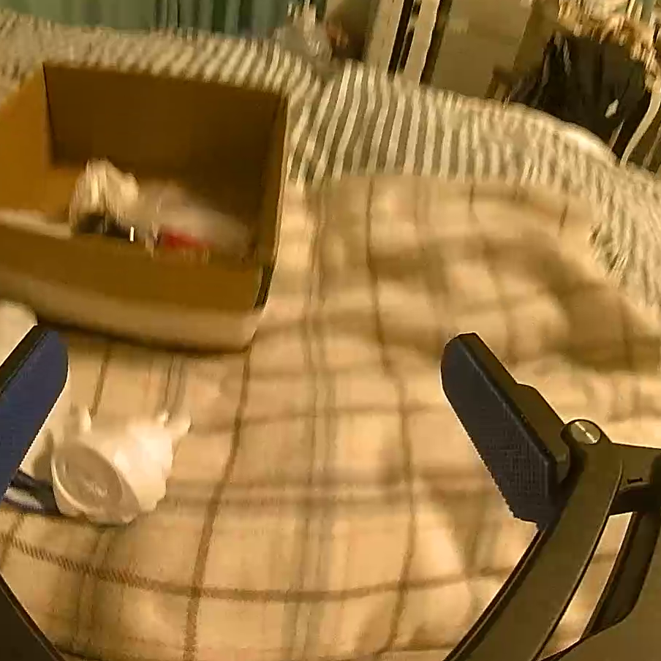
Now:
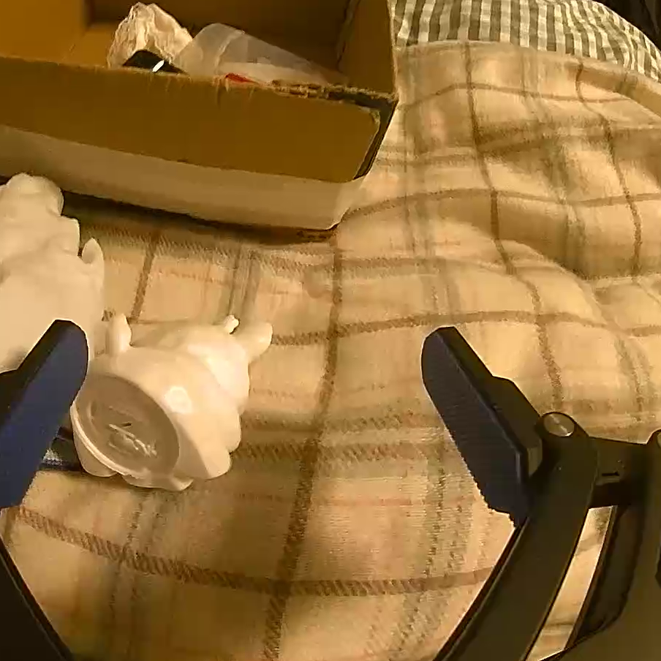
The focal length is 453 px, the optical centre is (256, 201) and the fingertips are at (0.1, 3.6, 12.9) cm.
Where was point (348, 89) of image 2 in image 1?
[246, 251]
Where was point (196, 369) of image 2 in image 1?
[135, 444]
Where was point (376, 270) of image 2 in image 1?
[275, 378]
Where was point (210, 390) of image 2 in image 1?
[144, 459]
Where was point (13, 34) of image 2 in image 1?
out of view
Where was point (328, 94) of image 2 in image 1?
[224, 262]
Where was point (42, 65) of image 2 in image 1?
[20, 230]
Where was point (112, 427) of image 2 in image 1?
[79, 479]
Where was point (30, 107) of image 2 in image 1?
[13, 257]
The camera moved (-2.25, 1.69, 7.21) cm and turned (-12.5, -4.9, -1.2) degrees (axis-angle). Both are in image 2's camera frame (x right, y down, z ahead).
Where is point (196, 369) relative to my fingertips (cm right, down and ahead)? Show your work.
In image 1: (135, 444)
Lens distortion: too large to triangulate
Estimated depth ≈ 11.6 cm
Right of the camera ≈ -1.6 cm
Down from the camera ≈ 4.5 cm
From the fingertips = (right, down, depth) − fingertips = (-1.6, 4.5, 11.6) − (0.1, 3.6, 12.9) = (-1.7, 0.9, -1.3) cm
Between the fingers? yes
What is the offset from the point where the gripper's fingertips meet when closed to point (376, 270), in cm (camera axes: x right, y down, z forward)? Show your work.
In image 1: (275, 378)
Lens distortion: small
Without the rotation = (275, 378) rotated by (12.5, 4.9, 1.2) degrees = (309, 273)
Parallax in x = 309 − 376 = -67 px
Pixels from centre = 309 − 256 = 53 px
Depth = (focal length × move right − pixels from centre × move ahead) / parallax = (453 × (-2.25) − 53 × 7.21) / (-67) = (-1019.25 − 382.13) / (-67) = -1401.38 / (-67) = 20.9 cm
Right of the camera ≈ 5.8 cm
Down from the camera ≈ 3.3 cm
From the fingertips = (right, down, depth) − fingertips = (5.8, 3.3, 20.9) − (0.1, 3.6, 12.9) = (5.7, -0.3, 8.0) cm
Between the fingers? no
